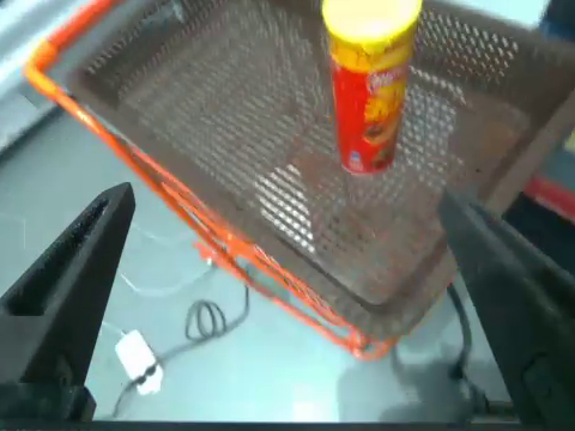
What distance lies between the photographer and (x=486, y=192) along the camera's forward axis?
16.69 inches

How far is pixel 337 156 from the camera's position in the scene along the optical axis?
489 mm

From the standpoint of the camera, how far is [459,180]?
0.453m

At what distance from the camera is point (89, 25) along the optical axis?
21.14 inches
